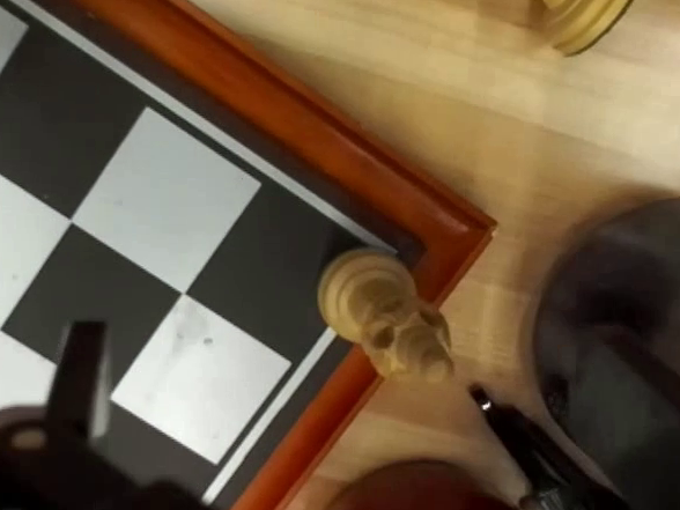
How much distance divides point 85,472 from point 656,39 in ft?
0.793

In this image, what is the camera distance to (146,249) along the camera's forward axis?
24.3 cm

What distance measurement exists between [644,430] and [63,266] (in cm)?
16.1

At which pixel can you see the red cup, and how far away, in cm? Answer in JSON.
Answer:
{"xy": [423, 504], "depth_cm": 27.3}

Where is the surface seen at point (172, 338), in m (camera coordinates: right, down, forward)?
(-0.050, 0.025, 0.251)

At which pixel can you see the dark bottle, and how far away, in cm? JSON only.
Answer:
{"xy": [616, 263], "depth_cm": 27.5}

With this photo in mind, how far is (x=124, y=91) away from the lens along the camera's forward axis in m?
0.233

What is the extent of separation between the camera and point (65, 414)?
117mm

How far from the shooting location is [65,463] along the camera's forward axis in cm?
10.5

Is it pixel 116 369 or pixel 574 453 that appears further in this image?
pixel 574 453

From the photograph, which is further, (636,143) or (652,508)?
(636,143)

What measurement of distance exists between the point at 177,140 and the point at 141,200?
2.0cm

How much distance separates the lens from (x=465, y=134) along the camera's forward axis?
278 mm

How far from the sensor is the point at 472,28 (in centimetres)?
27.1

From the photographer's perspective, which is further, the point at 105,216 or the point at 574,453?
the point at 574,453

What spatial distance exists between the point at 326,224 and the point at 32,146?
0.088 metres

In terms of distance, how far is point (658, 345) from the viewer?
0.244 metres

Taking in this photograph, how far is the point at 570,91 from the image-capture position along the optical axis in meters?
0.283

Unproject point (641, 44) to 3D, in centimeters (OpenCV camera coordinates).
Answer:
(9.1, -6.5, 28.4)
